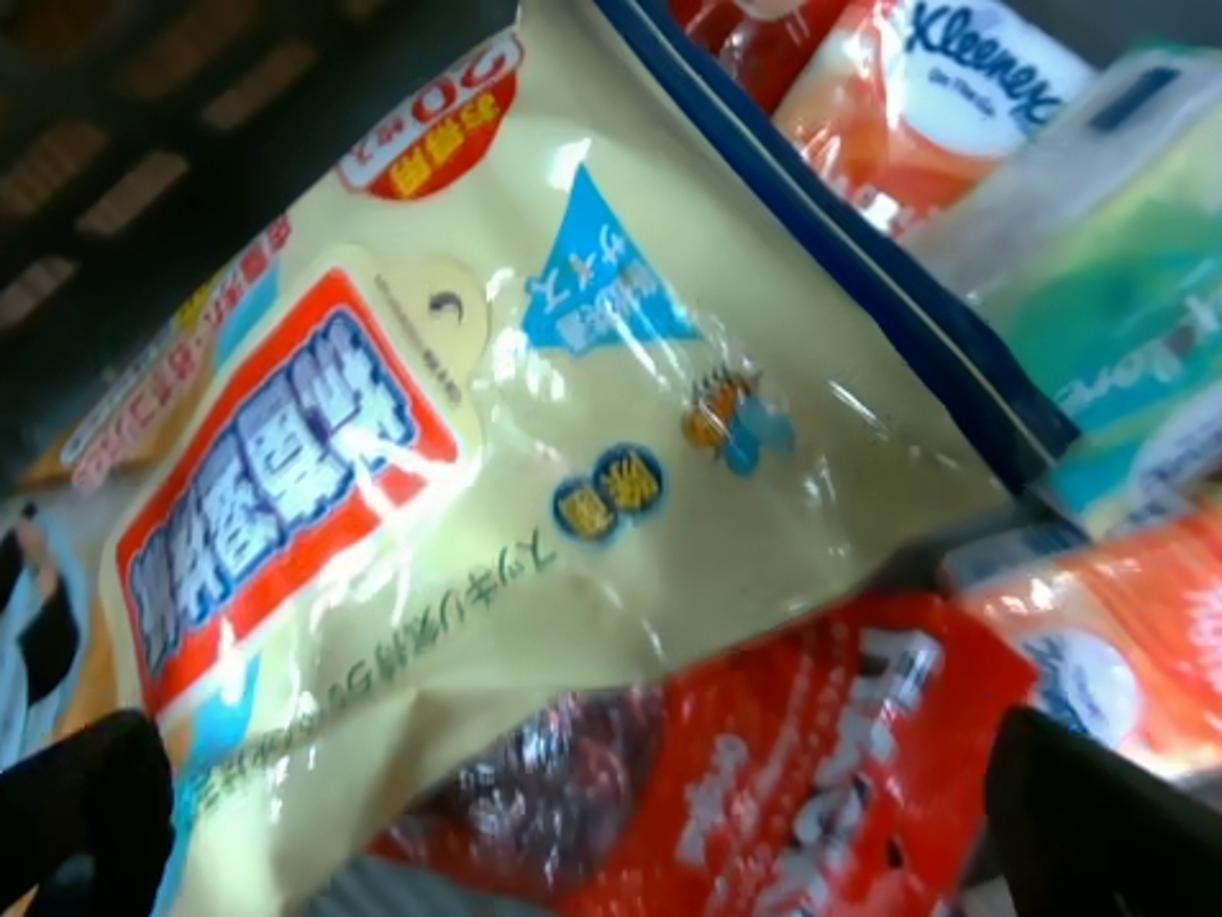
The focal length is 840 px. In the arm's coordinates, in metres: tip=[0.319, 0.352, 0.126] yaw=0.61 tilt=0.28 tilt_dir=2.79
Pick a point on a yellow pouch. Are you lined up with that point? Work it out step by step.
Yellow pouch: pixel (526, 457)
Going straight down, the gripper lands at: (609, 622)
Error right in the image ≈ -0.014 m
Error up in the image ≈ 0.025 m
Image right, in the arm's axes = (cos(yaw), sin(yaw)) = (cos(0.61), sin(0.61)) = (0.820, 0.573)
Image up, in the arm's axes = (-sin(yaw), cos(yaw)) = (-0.573, 0.820)
Move = error right * image right + error up * image up = -0.014 * (0.820, 0.573) + 0.025 * (-0.573, 0.820) = (-0.026, 0.012) m
Goal = tip + move = (0.319, 0.352) + (-0.026, 0.012) = (0.293, 0.364) m
Length of the move = sqrt((-0.026)^2 + 0.012^2) = 0.029 m
Lined up (within 0.02 m)? 0.029 >= 0.02, so no
